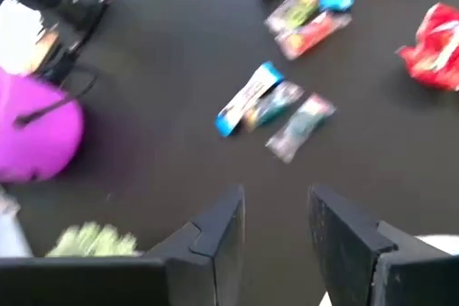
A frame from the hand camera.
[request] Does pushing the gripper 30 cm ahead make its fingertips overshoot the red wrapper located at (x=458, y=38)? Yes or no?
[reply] Yes
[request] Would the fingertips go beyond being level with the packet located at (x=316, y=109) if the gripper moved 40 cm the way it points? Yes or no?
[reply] Yes
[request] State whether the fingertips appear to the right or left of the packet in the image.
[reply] left
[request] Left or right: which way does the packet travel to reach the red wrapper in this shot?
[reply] right
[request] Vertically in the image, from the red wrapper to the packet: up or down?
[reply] down
